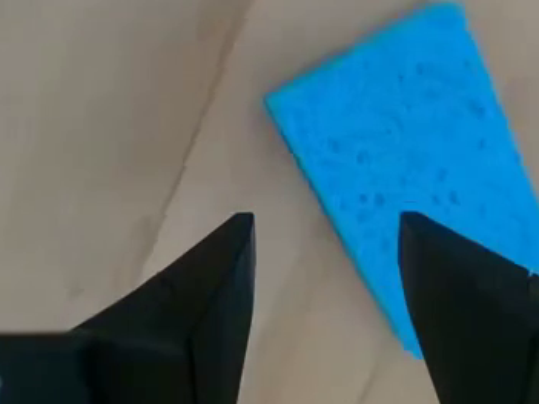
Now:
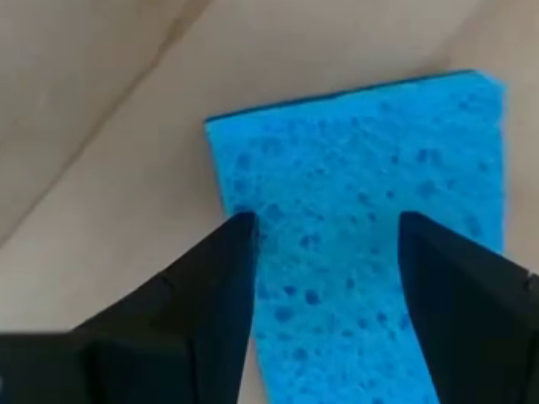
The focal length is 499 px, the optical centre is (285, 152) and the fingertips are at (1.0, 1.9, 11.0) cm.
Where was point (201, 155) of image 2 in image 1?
[270, 122]
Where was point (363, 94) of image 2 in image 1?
[366, 43]
